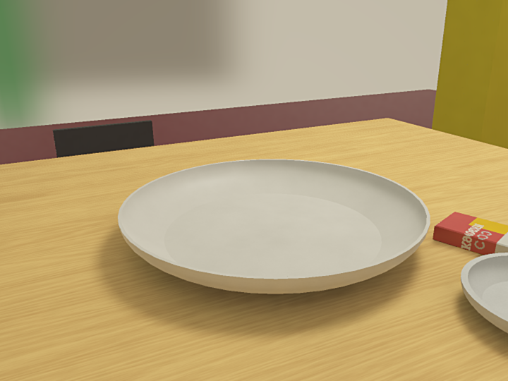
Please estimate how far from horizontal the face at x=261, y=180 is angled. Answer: 32 deg
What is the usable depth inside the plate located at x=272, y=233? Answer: 0.03 metres
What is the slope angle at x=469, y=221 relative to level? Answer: 0 deg
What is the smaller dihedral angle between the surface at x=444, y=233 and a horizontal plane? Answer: 89 deg
